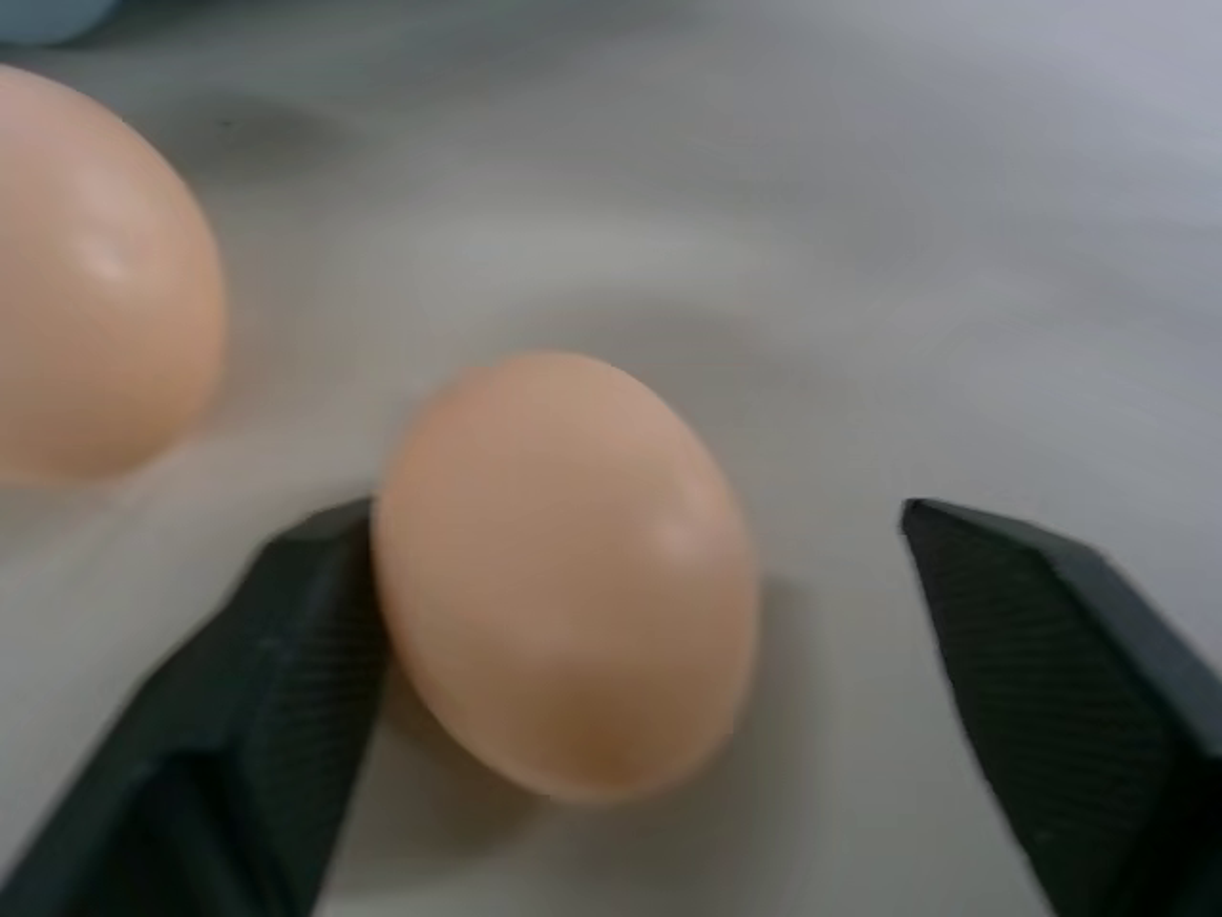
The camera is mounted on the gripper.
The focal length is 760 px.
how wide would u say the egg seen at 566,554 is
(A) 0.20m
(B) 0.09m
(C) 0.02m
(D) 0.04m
(D) 0.04m

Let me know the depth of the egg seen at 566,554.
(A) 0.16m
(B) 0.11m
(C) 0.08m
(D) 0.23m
(C) 0.08m

